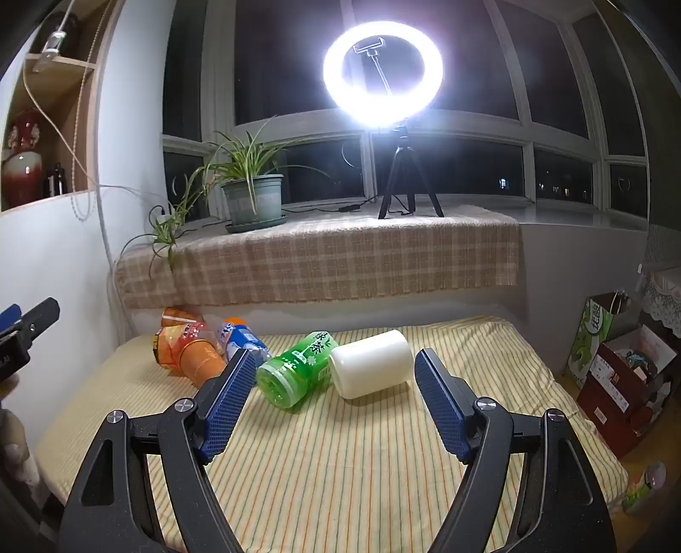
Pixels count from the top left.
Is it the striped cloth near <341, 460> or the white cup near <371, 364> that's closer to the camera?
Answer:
the striped cloth
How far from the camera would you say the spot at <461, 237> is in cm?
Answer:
42.0 centimetres
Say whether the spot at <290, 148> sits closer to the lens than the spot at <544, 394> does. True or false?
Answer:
false
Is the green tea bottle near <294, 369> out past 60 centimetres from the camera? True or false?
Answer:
false
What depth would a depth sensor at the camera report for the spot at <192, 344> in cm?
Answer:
34.1 centimetres
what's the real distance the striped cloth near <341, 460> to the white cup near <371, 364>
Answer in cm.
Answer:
11.7 centimetres
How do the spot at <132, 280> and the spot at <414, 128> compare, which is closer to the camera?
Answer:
the spot at <132, 280>
